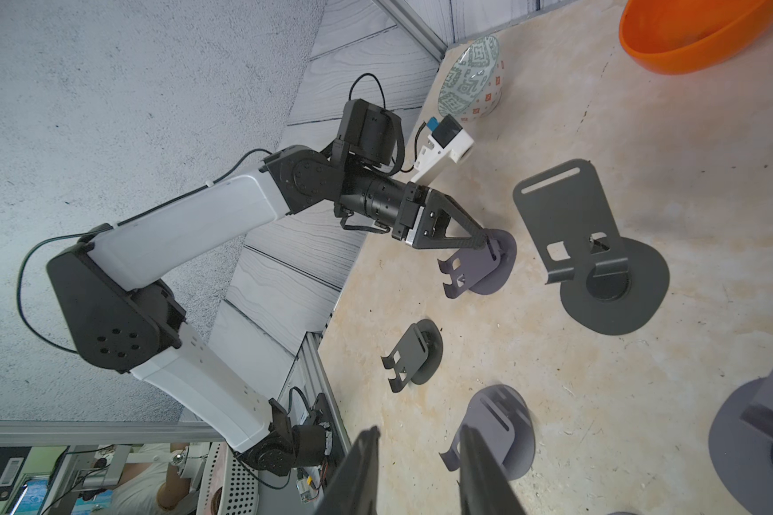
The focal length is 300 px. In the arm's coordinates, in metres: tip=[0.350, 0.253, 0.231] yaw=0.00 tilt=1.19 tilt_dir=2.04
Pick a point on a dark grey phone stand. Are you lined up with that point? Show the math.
Dark grey phone stand: pixel (613, 307)
Where the gripper would land if lowered straight down: (642, 442)
Gap right in the picture: about 0.009 m (measured parallel to the ground, though from here the point appears left of the landing spot)
Gap up in the picture: about 0.096 m
Picture right, in the arm's axes = (cos(yaw), sin(yaw)) = (cos(0.00), sin(0.00)) = (1.000, 0.000)
Picture up, in the arm's axes = (-sin(yaw), cos(yaw)) = (0.000, 1.000)
Move = gap right * picture right + gap up * picture up = 0.009 * (1.000, 0.000) + 0.096 * (0.000, 1.000) = (0.009, 0.096) m
Target = tip + move = (0.350, 0.253) + (0.009, 0.096) = (0.359, 0.349) m
Length of the move = sqrt(0.009^2 + 0.096^2) = 0.096 m
Lined up (within 0.02 m)? 0.096 >= 0.02, so no
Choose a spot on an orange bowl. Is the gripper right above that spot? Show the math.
Orange bowl: pixel (688, 24)
Where the gripper would land if lowered straight down: (642, 442)
Gap right in the picture: about 0.134 m
Gap up in the picture: about 0.300 m
Picture right, in the arm's axes = (cos(yaw), sin(yaw)) = (cos(0.00), sin(0.00)) = (1.000, 0.000)
Picture up, in the arm's axes = (-sin(yaw), cos(yaw)) = (0.000, 1.000)
Move = gap right * picture right + gap up * picture up = 0.134 * (1.000, 0.000) + 0.300 * (0.000, 1.000) = (0.134, 0.300) m
Target = tip + move = (0.350, 0.253) + (0.134, 0.300) = (0.484, 0.553) m
Length of the move = sqrt(0.134^2 + 0.300^2) = 0.329 m
Lined up (within 0.02 m)? 0.329 >= 0.02, so no
